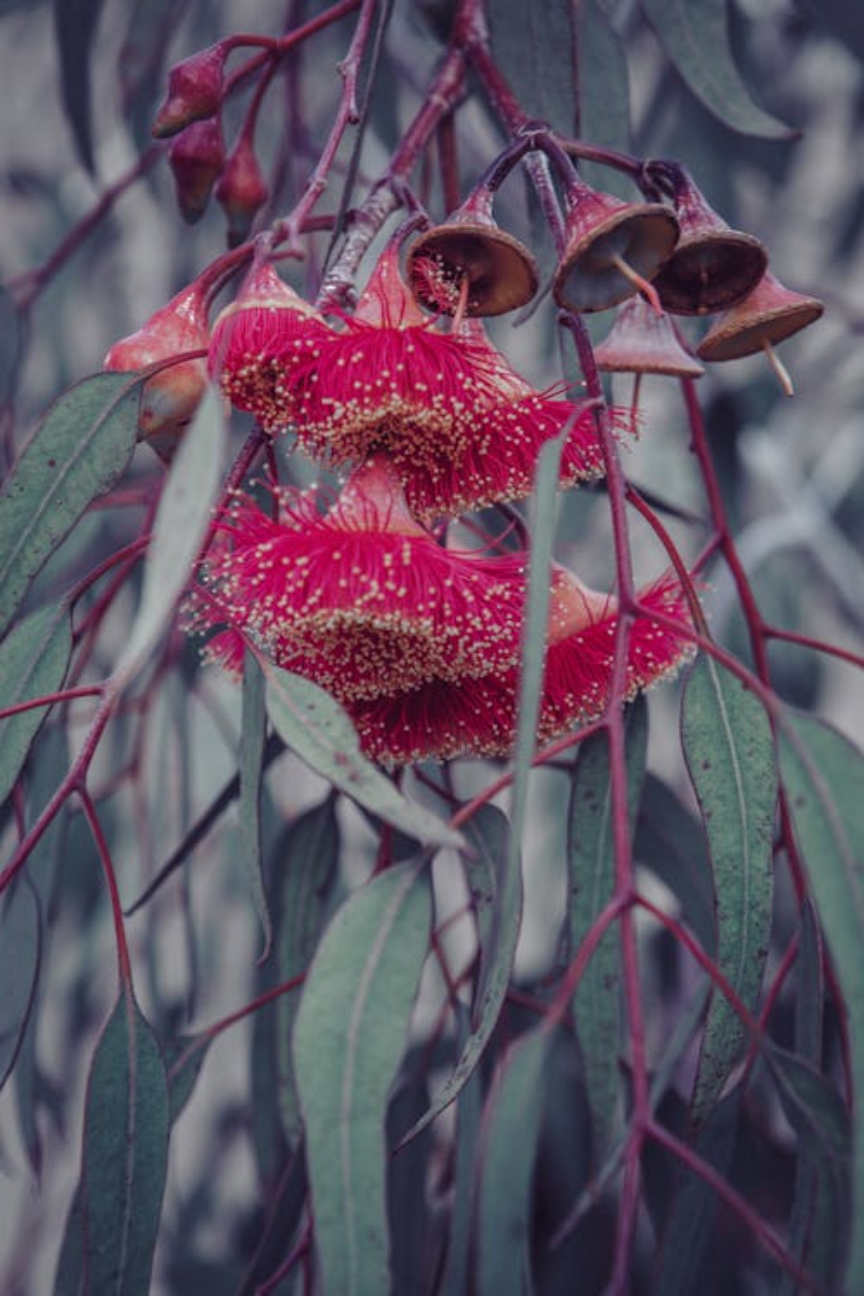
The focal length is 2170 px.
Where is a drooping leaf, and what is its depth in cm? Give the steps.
Location: (591, 904)
Opposite edges: (598, 1160), (636, 700)
Size in the image = sqrt((636 - 598)**2 + (1160 - 700)**2) = 462 px
Real size ~ 7.5 cm
Distance = focal length * real size / size in the image = 2170 * 7.5 / 462 = 35.2 cm
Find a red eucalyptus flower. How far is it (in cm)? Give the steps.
Location: (564, 683)
Opposite edges: (367, 752), (685, 614)
Size in the image = sqrt((685 - 367)**2 + (752 - 614)**2) = 347 px
Real size ~ 5.6 cm
Distance = focal length * real size / size in the image = 2170 * 5.6 / 347 = 35.0 cm
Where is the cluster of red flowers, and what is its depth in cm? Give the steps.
Location: (386, 529)
Opposite edges: (261, 266), (541, 736)
Size in the image = sqrt((541 - 261)**2 + (736 - 266)**2) = 547 px
Real size ~ 8.2 cm
Distance = focal length * real size / size in the image = 2170 * 8.2 / 547 = 32.5 cm
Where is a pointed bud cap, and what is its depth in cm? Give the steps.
Location: (171, 381)
Opposite edges: (156, 451), (178, 292)
Size in the image = sqrt((178 - 156)**2 + (451 - 292)**2) = 161 px
Real size ~ 2.5 cm
Distance = focal length * real size / size in the image = 2170 * 2.5 / 161 = 33.7 cm
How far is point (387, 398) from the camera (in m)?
0.31
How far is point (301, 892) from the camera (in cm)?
41.5
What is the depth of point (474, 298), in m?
0.32
